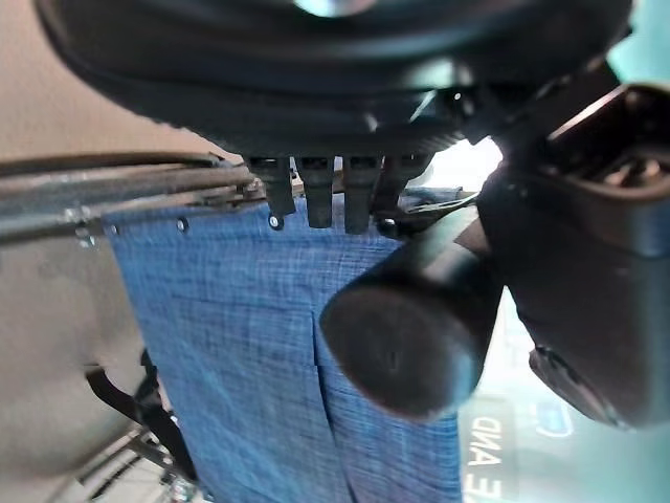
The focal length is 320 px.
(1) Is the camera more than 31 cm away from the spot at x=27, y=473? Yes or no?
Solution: Yes.
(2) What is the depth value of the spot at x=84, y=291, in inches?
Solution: 23.4 in from the camera.
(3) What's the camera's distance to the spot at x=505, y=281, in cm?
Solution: I'd estimate 7.2 cm.
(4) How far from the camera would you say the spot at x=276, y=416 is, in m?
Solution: That's 0.284 m.
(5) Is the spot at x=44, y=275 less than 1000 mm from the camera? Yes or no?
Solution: Yes.
